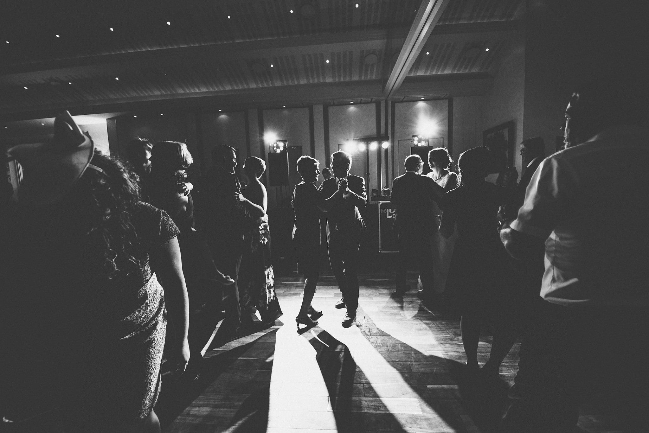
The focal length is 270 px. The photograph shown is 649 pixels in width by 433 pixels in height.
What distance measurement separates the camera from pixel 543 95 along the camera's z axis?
442 cm

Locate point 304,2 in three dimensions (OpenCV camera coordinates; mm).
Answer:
(-345, -3726, 4637)

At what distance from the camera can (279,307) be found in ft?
9.13

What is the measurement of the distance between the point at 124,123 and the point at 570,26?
1013 centimetres

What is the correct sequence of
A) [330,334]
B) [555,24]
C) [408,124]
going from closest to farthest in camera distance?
[330,334] < [555,24] < [408,124]

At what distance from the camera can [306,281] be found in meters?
2.59

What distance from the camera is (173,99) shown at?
662 centimetres

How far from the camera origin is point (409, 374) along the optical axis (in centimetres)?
194

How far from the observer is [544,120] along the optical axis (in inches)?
175

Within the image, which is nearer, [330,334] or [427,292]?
[330,334]

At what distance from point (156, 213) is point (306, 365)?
5.55ft

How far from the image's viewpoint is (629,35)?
3518 millimetres

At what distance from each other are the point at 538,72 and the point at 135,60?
7.65m

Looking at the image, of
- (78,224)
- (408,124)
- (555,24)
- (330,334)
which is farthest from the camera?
(408,124)

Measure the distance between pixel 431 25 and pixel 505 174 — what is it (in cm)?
263

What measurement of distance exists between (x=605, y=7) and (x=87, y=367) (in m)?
6.36

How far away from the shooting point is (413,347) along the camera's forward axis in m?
2.25

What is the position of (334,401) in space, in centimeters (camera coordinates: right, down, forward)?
(7, 119, 172)

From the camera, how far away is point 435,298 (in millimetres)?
3037

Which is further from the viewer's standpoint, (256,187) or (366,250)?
(366,250)

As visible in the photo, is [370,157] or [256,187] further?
[370,157]

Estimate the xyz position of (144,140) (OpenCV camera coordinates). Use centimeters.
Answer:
(-146, -62, 216)

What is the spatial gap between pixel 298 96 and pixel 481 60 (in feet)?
13.6
